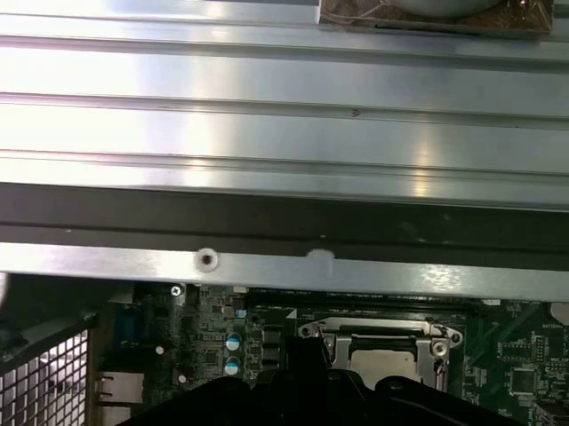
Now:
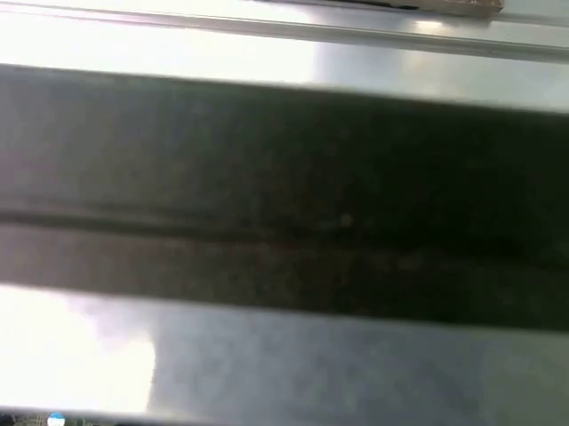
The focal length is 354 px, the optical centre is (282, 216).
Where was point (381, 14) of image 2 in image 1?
[450, 40]
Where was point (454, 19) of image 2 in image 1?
[510, 42]
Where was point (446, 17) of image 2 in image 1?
[503, 40]
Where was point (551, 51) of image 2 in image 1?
out of view
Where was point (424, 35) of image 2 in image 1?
[485, 56]
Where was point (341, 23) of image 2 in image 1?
[418, 49]
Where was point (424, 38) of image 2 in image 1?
[485, 59]
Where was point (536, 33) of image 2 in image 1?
out of view
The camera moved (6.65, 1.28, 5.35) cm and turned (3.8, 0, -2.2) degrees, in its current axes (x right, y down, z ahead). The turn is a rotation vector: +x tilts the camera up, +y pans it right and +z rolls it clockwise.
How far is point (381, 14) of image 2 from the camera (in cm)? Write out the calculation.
Same point in image 1: (450, 40)
Lens distortion: small
With the camera's turn undone = (450, 40) rotated by (-3.8, 0, 2.2) degrees = (451, 75)
Shift in x = 451 - 381 = 70 px
Pixels from centre = 451 - 282 = 169 px
Depth = (focal length * move right - pixels from centre * move ahead) / shift = (354 * 6.65 - 169 * 5.35) / 70 = (2354.1 - 904.15) / 70 = 1449.95 / 70 = 20.7 cm
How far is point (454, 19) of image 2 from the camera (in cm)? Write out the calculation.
Same point in image 1: (510, 42)
Lens distortion: small
With the camera's turn undone = (510, 42) rotated by (-3.8, 0, 2.2) degrees = (509, 79)
Shift in y = 79 - 19 = 60 px
Pixels from centre = 79 - 216 = -137 px
Depth = (focal length * move down - pixels from centre * move ahead) / shift = (354 * 1.28 - (-137) * 5.35) / 60 = (453.12 - (-732.95)) / 60 = 1186.07 / 60 = 19.8 cm
